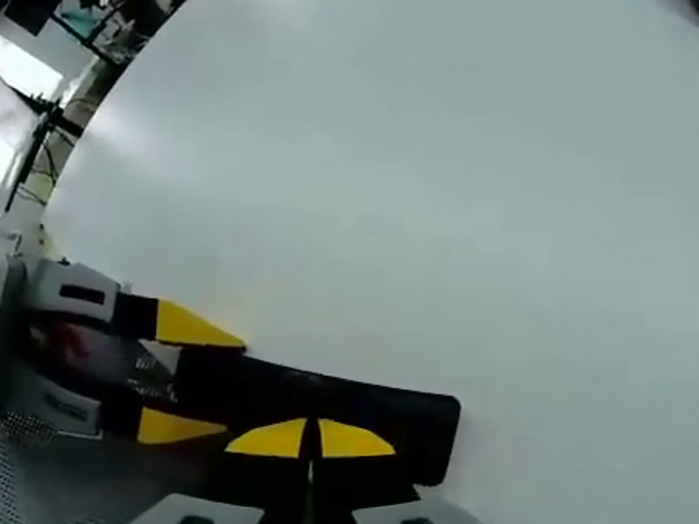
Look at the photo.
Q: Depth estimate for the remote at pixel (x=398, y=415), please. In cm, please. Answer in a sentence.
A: By my estimate, the remote at pixel (x=398, y=415) is 11.4 centimetres from the camera.
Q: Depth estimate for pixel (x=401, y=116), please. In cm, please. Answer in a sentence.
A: By my estimate, pixel (x=401, y=116) is 17.9 centimetres from the camera.
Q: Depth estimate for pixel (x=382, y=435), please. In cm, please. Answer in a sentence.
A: By my estimate, pixel (x=382, y=435) is 11.2 centimetres from the camera.
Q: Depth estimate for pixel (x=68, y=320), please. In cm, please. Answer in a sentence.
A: By my estimate, pixel (x=68, y=320) is 11.3 centimetres from the camera.
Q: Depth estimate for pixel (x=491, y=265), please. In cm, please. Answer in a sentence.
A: By my estimate, pixel (x=491, y=265) is 13.5 centimetres from the camera.
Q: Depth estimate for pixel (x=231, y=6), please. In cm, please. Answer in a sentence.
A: By my estimate, pixel (x=231, y=6) is 39.5 centimetres from the camera.
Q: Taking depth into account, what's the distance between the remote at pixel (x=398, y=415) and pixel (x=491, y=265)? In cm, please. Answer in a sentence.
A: Measured point to point, the remote at pixel (x=398, y=415) and pixel (x=491, y=265) are 7.4 centimetres apart.
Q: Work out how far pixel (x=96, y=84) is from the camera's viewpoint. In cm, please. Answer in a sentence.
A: Along the camera's viewing axis, pixel (x=96, y=84) is 131.2 centimetres out.
